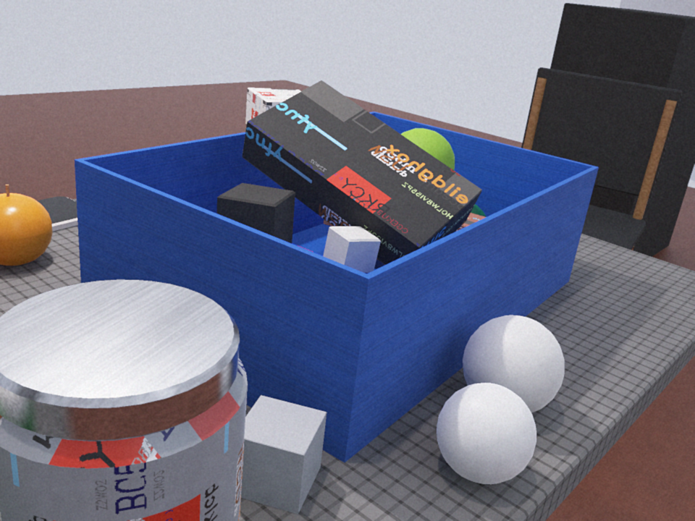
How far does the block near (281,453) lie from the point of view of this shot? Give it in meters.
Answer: 0.346
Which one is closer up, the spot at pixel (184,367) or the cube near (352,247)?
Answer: spot at pixel (184,367)
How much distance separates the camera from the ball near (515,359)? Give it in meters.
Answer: 0.427
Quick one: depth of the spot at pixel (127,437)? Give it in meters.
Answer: 0.195
